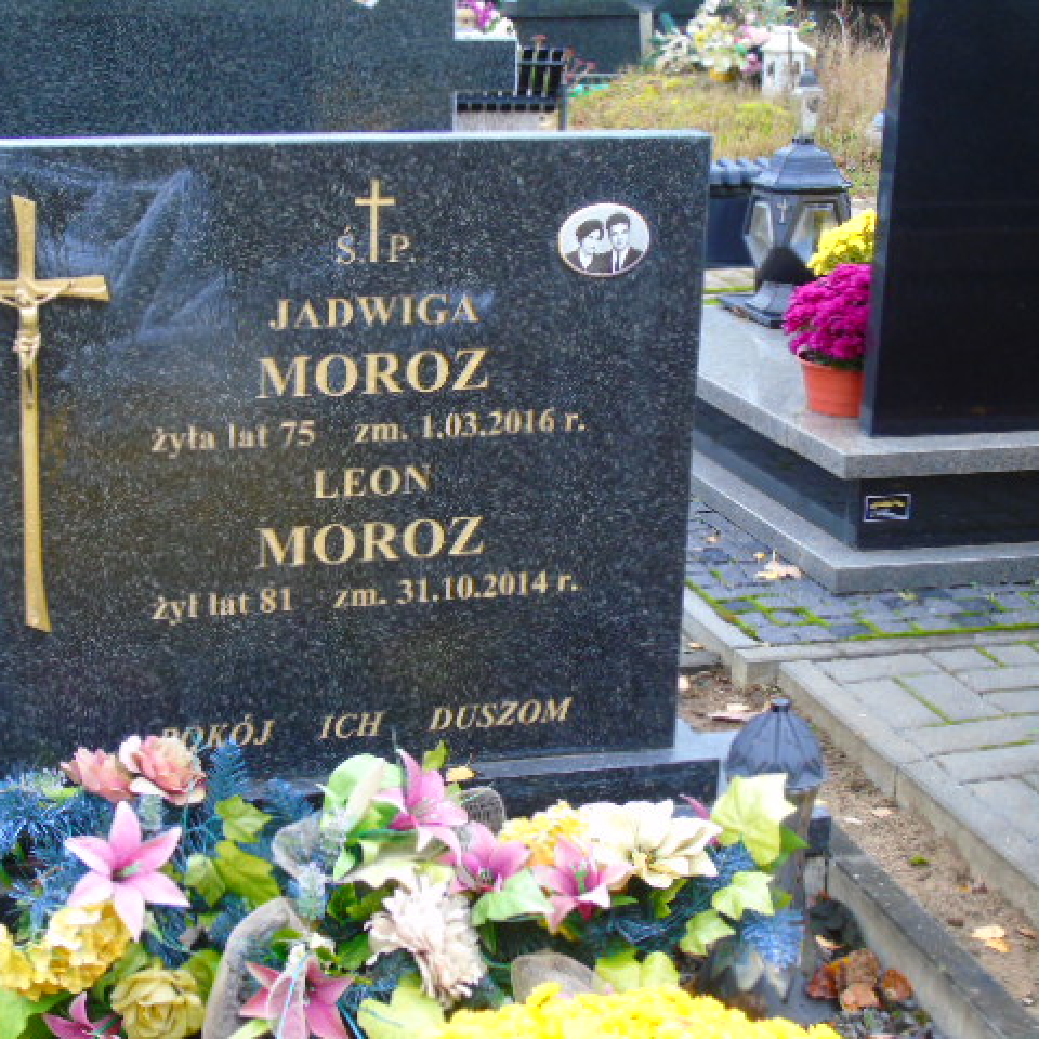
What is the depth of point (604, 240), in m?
2.671
